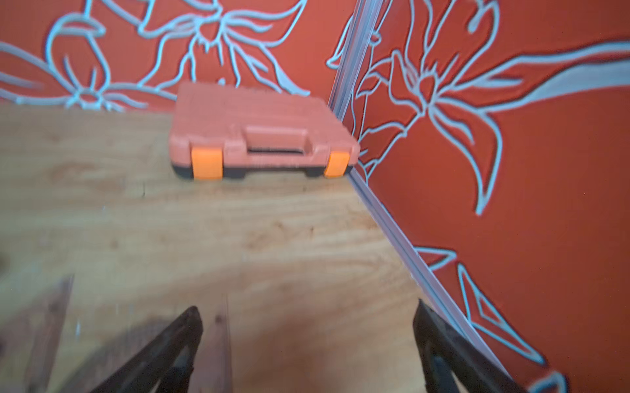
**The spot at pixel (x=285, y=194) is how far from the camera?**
Somewhere near 13 in.

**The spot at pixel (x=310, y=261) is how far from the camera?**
Somewhere near 10 in.

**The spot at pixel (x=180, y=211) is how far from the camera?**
Somewhere near 10 in.

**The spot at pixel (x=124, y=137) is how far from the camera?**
Somewhere near 13 in.

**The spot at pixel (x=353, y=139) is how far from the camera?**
Somewhere near 14 in.

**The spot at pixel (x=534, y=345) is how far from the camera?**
Somewhere near 9 in.

